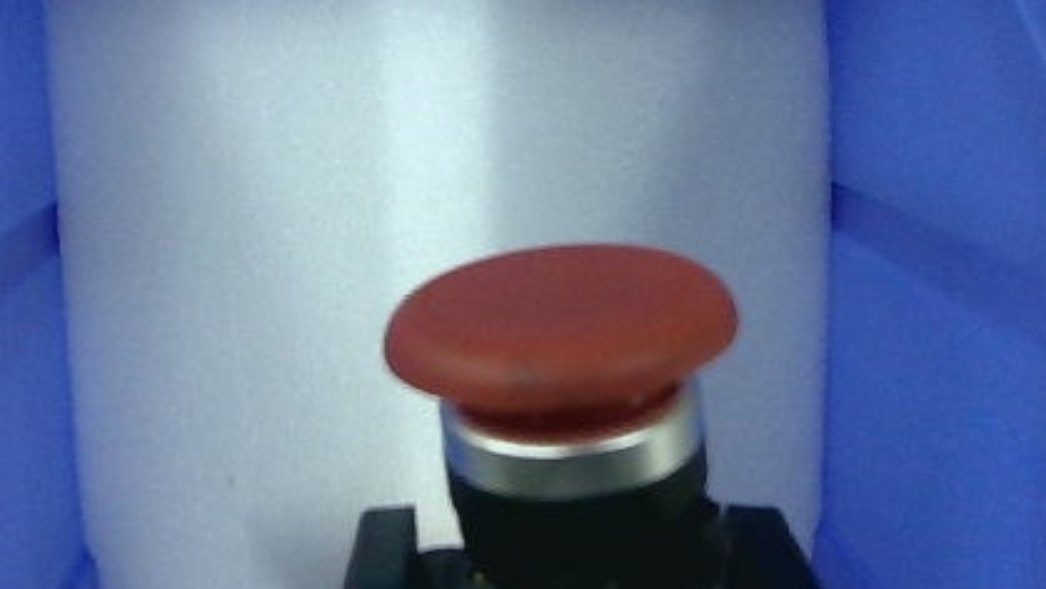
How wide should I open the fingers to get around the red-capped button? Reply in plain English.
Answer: Maybe 0.043 m.
